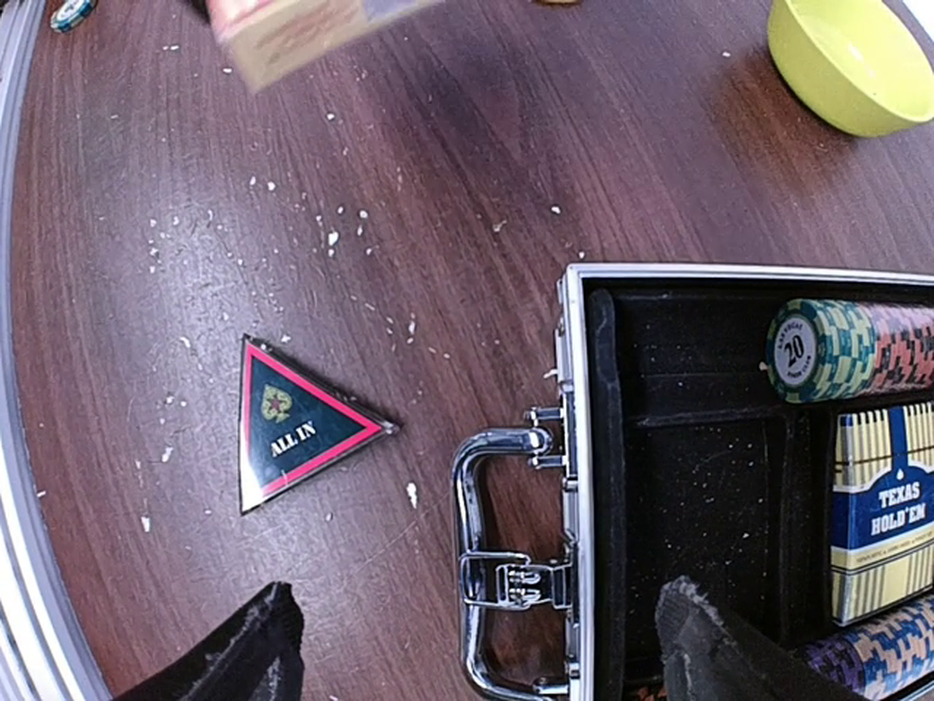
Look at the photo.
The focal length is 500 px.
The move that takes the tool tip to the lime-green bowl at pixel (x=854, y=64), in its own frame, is 9.1 inches right, 6.4 inches up and 7.8 inches forward.
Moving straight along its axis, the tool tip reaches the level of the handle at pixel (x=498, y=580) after 1.7 inches.
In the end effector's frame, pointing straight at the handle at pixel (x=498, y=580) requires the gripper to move down.
